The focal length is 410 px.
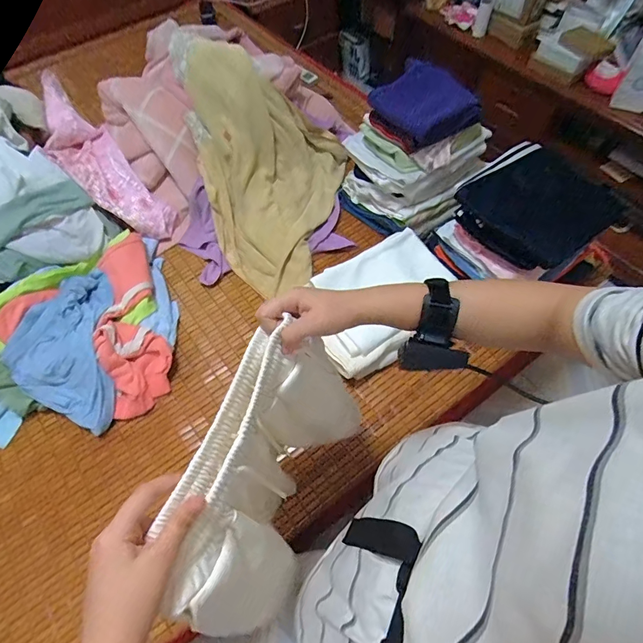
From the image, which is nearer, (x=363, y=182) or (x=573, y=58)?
(x=363, y=182)

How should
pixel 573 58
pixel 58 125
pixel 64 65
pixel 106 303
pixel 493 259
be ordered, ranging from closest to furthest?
pixel 493 259
pixel 106 303
pixel 58 125
pixel 573 58
pixel 64 65

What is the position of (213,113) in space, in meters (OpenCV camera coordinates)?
(-0.281, -0.544, 1.079)

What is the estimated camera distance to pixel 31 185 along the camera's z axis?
3.217 feet

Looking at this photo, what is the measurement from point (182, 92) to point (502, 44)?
3.652ft

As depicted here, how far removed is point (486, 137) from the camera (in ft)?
3.42

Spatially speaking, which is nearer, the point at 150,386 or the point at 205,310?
the point at 150,386

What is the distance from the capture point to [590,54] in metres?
1.26

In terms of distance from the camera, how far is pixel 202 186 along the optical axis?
43.28 inches

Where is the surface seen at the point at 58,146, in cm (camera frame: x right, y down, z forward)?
(-67.9, -45.2, 106.9)

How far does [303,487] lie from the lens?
79.6 centimetres

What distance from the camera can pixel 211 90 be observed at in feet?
3.49

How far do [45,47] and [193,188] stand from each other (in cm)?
143.5

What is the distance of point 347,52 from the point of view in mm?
2352

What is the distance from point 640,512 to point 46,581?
0.95 m

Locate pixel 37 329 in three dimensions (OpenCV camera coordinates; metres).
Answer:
(-0.610, 0.017, 0.888)

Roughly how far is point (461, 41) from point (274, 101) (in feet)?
3.10

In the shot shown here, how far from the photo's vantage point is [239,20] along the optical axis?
1.67 metres

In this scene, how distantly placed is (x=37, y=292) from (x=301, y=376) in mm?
800

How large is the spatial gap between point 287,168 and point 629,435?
111.3cm

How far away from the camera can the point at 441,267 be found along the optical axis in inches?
37.49

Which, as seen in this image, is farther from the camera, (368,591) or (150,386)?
(150,386)

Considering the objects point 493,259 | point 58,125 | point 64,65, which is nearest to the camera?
point 493,259
